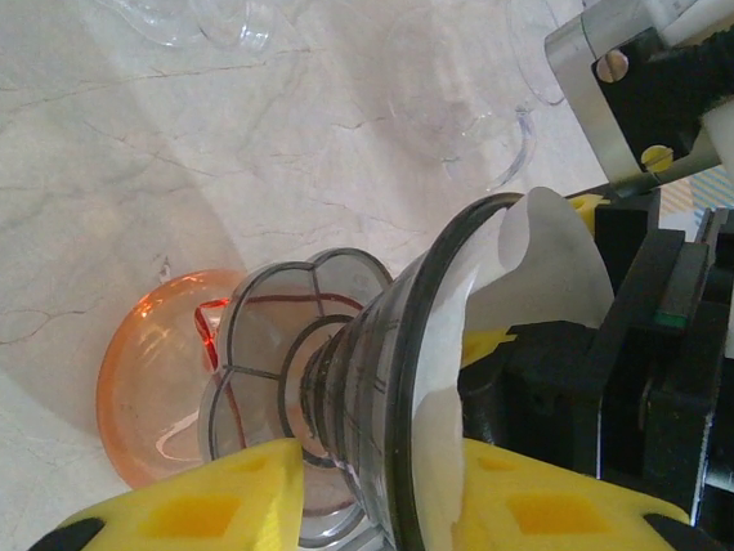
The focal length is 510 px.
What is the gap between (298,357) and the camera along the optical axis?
16.0 cm

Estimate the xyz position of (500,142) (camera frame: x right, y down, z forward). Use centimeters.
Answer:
(11.9, -11.9, 45.0)

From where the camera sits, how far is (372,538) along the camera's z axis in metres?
0.30

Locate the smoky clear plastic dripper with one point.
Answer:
[388,375]

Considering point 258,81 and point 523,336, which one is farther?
point 258,81

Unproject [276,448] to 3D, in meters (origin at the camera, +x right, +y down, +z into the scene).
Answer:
(-0.015, 0.028, 0.083)

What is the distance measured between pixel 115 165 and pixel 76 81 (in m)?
0.04

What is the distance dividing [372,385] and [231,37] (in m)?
0.23

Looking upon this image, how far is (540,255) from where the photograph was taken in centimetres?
12.7

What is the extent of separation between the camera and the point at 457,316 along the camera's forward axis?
0.09 metres

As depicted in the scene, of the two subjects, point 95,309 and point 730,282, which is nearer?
point 730,282

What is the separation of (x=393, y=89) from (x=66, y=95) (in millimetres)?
211

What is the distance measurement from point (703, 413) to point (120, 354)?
201 mm

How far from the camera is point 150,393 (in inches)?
8.42

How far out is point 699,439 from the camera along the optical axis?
0.294 feet

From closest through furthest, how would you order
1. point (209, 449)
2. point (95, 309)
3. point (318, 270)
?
1. point (209, 449)
2. point (318, 270)
3. point (95, 309)

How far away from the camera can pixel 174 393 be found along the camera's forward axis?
221 millimetres

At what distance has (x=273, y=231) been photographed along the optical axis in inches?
10.61
